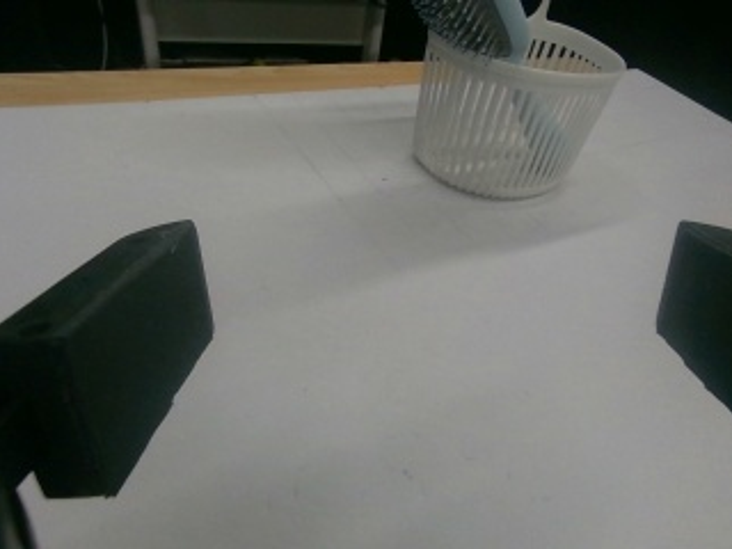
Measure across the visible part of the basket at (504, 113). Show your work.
Real size ≈ 12.3 cm
Edges: (426, 55), (585, 142)
Apparent size = √((585 − 426)² + (142 − 55)²) = 181 px
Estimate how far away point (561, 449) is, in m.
0.214
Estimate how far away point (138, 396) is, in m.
0.070
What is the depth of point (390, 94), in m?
0.451
